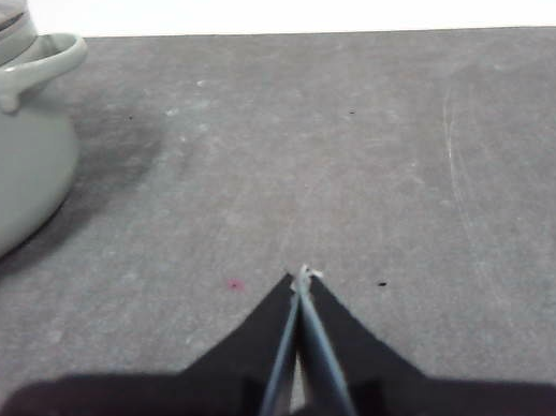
<question>Is the pot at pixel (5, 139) beyond where the jaws end up after a 2.5 inches advance along their pointing direction?</question>
<answer>yes</answer>
<question>how much left or right till im lined up with the pot
(in inches)</question>
<answer>6.7 inches to the left</answer>
